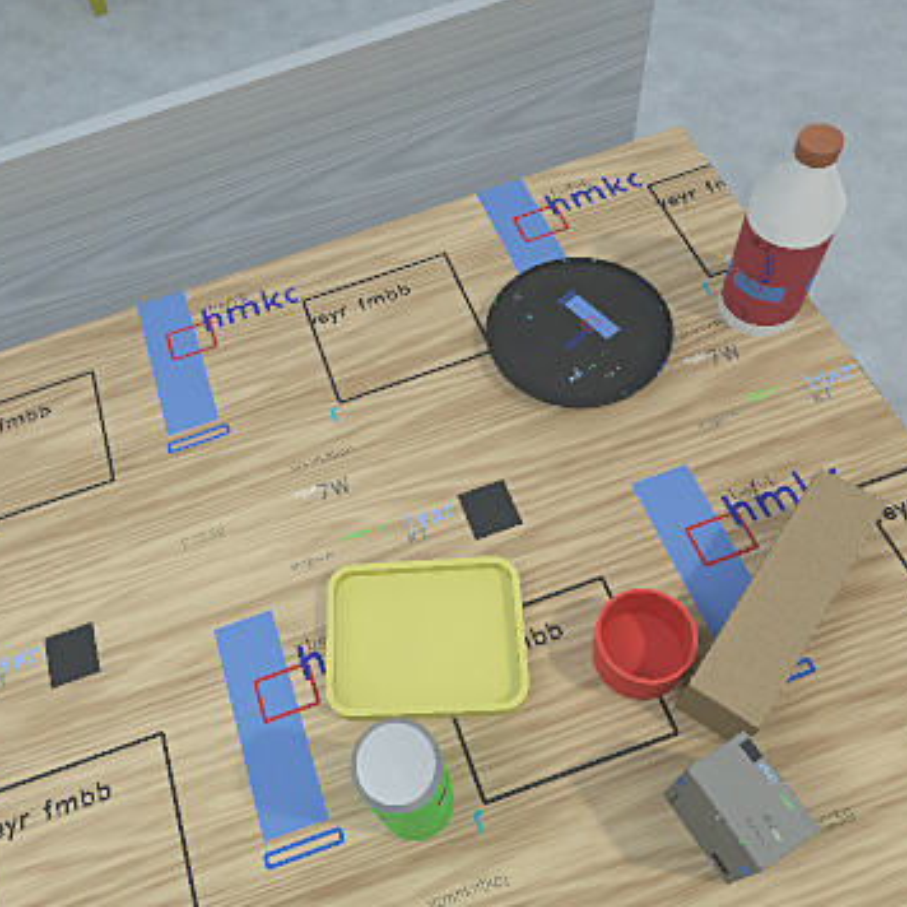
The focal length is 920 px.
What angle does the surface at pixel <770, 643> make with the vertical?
90 deg
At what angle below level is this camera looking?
61 deg
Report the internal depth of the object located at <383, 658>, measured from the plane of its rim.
1 centimeter
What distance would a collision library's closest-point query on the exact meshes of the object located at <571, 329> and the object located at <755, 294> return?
5 centimeters
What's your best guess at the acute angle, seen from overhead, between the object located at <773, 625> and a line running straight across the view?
55 deg
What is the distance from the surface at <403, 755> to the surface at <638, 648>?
22 centimeters
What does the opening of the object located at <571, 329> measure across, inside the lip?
16 centimeters
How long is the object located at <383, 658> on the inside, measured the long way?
13 centimeters
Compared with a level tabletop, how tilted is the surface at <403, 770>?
0 deg
